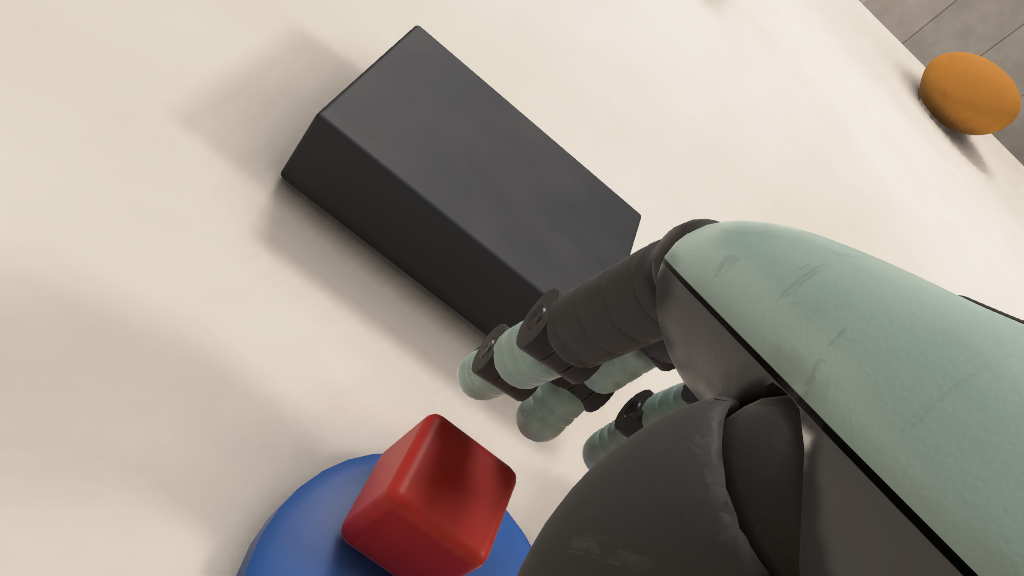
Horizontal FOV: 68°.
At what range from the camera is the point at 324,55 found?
0.33 m

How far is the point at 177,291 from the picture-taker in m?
0.23

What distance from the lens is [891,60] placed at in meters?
1.06

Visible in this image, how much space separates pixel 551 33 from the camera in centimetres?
47.5

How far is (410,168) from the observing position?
0.27 metres

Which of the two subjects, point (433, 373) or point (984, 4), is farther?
point (984, 4)

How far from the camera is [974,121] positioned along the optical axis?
0.99 m

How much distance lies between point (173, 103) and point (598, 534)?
246 millimetres

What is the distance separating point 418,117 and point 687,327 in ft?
0.68

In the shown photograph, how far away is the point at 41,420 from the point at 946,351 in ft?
0.66

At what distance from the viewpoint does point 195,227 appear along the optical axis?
24.6cm

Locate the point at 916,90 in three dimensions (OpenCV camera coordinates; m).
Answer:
(0.559, -0.273, 1.050)

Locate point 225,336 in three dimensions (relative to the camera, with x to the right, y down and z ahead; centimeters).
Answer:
(-8.7, 1.5, 23.1)

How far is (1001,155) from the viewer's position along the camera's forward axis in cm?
116.8

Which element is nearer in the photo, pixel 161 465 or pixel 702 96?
pixel 161 465

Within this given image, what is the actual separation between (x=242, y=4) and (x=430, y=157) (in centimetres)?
11.6

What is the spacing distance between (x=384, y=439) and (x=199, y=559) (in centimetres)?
6.7

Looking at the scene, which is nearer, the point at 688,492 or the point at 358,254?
the point at 688,492

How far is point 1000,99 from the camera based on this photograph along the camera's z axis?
3.227 feet

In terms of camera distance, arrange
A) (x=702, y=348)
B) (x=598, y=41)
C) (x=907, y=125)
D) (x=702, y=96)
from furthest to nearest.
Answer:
(x=907, y=125) > (x=702, y=96) > (x=598, y=41) > (x=702, y=348)

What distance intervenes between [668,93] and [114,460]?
438 millimetres

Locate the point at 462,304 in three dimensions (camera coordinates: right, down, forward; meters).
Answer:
(-0.019, 0.006, 0.288)

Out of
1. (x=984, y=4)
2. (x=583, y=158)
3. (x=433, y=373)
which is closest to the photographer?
(x=433, y=373)
